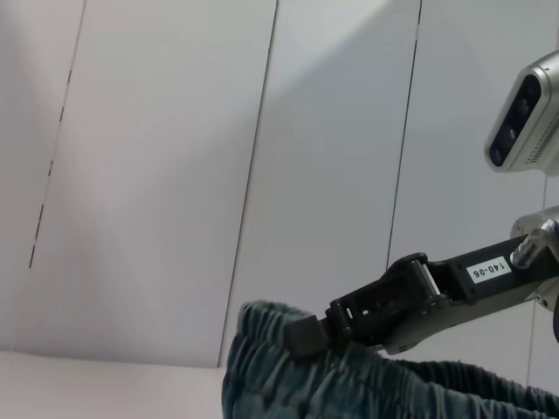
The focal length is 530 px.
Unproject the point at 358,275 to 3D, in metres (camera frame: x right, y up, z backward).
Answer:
(0.193, -0.143, -1.207)

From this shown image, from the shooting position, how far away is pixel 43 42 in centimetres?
98.8

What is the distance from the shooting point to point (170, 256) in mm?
1050

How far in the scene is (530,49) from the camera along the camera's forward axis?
124.7 centimetres

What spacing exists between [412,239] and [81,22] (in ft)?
2.662

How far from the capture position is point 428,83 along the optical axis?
4.094 feet

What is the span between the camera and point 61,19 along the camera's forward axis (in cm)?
100.1

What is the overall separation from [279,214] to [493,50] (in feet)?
2.044

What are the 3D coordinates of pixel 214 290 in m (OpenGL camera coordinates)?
(-0.119, -0.158, -1.079)

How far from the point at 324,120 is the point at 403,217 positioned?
0.950ft

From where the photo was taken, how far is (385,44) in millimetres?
1250

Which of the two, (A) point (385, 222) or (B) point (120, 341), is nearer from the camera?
(B) point (120, 341)

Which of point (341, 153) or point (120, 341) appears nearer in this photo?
point (120, 341)

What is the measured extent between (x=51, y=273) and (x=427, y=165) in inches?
31.97

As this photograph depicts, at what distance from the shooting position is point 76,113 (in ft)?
3.284

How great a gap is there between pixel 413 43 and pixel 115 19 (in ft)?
2.276

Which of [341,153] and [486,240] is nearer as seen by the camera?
[486,240]

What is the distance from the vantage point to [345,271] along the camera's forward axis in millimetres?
1195

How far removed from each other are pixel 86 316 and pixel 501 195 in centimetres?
81.0

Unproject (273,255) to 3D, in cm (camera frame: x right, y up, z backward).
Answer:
(0.1, -9.1, -113.2)

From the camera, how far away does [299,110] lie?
116.6 centimetres
